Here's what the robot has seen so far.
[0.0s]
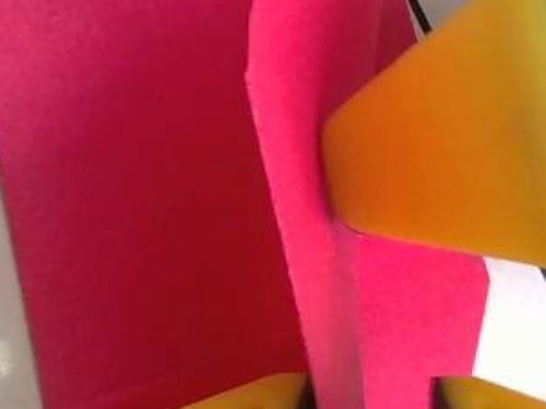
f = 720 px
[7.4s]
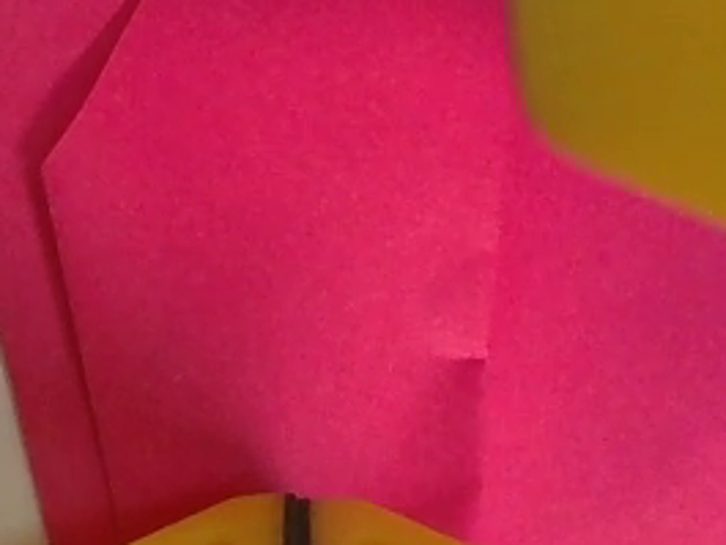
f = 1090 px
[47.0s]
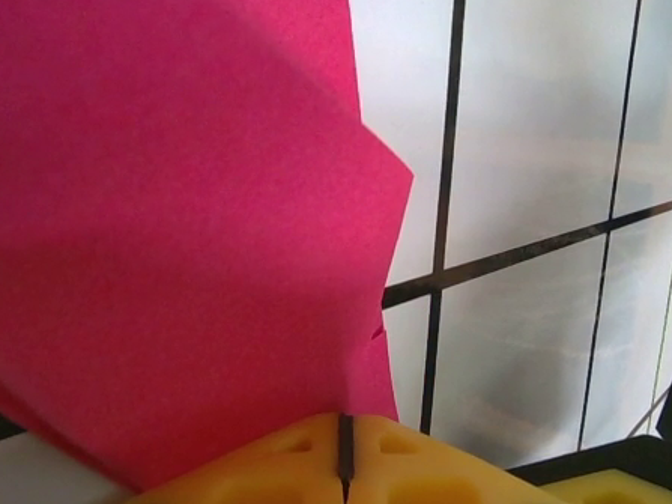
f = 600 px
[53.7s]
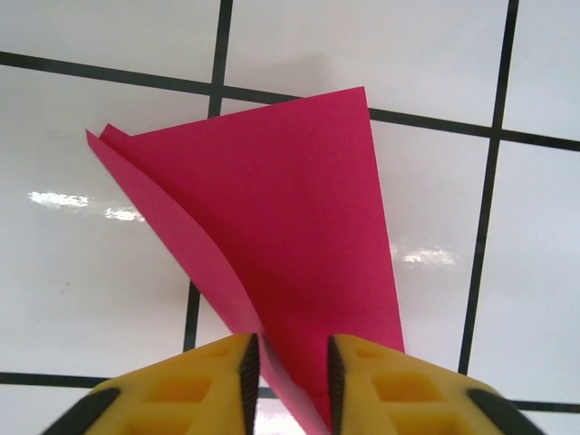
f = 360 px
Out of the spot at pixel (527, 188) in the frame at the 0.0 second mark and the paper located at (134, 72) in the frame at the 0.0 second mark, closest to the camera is the spot at pixel (527, 188) in the frame at the 0.0 second mark.
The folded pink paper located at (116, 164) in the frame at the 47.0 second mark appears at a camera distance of 59 mm.
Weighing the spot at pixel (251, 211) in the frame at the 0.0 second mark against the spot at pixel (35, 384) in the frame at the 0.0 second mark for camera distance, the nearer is the spot at pixel (35, 384) in the frame at the 0.0 second mark.
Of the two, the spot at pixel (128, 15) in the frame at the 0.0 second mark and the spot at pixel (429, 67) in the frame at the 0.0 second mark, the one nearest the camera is the spot at pixel (429, 67) in the frame at the 0.0 second mark.
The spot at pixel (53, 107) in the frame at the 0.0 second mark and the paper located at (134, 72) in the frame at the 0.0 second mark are 14 mm apart.
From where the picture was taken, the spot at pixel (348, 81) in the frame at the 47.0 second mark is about 83 mm away.
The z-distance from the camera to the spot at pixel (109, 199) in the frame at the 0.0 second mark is 103 mm.
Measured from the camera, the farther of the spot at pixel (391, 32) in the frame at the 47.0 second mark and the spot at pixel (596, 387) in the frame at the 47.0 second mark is the spot at pixel (596, 387) in the frame at the 47.0 second mark.
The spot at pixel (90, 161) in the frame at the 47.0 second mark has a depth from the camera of 57 mm.
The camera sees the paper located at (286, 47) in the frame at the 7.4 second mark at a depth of 101 mm.
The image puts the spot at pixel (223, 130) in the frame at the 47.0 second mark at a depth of 67 mm.
